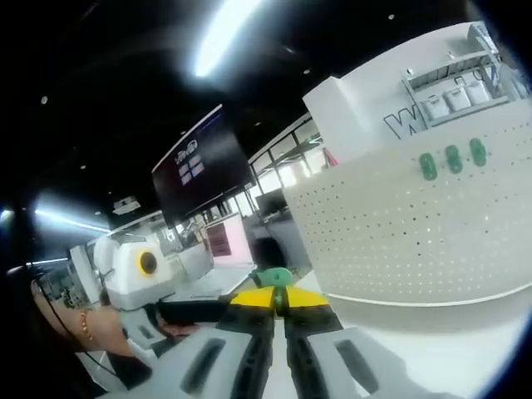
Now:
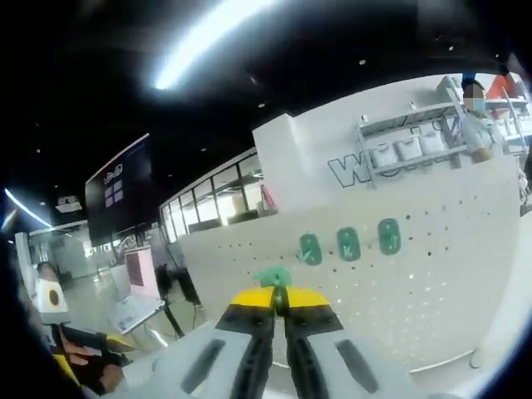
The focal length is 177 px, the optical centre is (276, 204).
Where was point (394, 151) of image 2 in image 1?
[445, 102]
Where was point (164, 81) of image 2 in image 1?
[203, 68]
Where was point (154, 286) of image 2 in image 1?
[245, 250]
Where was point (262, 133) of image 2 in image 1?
[312, 98]
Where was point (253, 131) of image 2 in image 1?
[303, 98]
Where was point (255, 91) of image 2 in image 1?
[295, 60]
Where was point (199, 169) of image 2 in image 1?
[254, 145]
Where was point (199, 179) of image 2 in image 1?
[257, 154]
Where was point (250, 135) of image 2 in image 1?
[301, 101]
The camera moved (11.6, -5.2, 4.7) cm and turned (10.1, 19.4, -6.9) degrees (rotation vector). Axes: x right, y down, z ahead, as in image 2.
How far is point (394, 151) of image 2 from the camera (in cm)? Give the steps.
In image 1: (445, 102)
Lens distortion: too large to triangulate
Depth by eye ≈ 158.4 cm
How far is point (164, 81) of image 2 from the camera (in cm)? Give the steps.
In image 1: (203, 68)
Lens distortion: too large to triangulate
Depth by eye ≈ 122.6 cm
